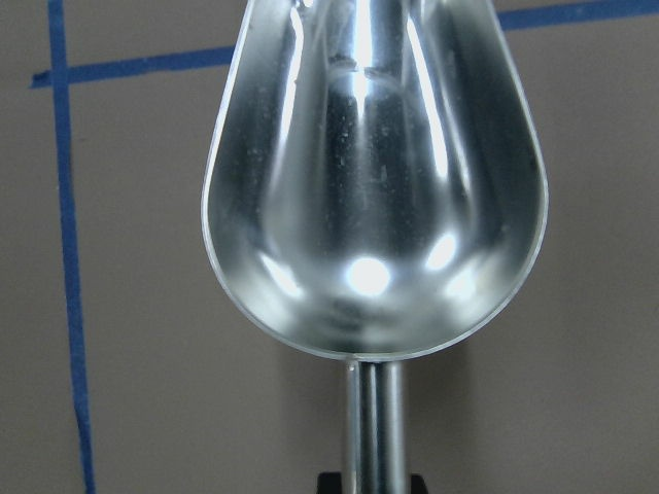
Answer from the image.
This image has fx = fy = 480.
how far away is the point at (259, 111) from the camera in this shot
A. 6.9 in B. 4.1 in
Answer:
A
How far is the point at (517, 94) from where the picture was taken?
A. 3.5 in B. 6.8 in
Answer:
B
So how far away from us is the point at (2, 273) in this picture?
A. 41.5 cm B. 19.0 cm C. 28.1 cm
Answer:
C
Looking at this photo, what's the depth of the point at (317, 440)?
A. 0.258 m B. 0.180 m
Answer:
A
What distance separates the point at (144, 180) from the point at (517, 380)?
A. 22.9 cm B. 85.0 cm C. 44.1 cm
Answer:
A
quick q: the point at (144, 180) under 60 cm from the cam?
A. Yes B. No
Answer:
A
